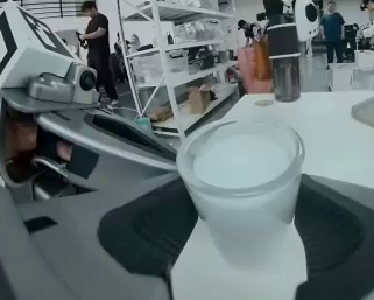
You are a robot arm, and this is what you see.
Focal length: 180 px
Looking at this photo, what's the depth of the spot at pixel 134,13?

Approximately 5.1 ft.

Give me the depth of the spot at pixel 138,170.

Close to 0.4 ft.

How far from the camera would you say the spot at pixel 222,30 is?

About 7.2 ft from the camera.

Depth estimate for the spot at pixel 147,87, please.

That's 6.7 ft.

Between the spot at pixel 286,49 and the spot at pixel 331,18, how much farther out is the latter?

About 6.2 ft further away.

